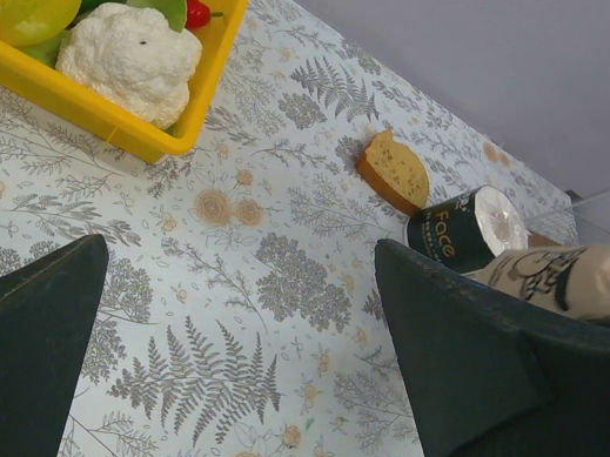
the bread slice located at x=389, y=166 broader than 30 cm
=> no
